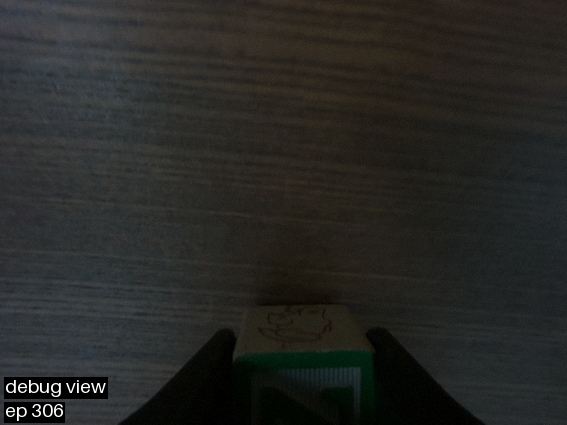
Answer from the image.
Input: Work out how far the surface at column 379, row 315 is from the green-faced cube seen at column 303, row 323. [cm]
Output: 2.9 centimetres
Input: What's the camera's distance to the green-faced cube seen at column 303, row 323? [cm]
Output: 9.5 centimetres
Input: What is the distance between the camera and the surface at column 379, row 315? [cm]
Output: 11.2 centimetres
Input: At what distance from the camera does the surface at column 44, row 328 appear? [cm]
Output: 11.4 centimetres
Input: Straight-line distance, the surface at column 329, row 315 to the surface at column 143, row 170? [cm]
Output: 6.2 centimetres
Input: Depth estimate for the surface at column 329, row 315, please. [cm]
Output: 10.0 centimetres
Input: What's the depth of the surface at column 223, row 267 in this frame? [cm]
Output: 10.9 centimetres
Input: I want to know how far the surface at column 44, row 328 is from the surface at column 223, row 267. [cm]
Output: 5.6 centimetres
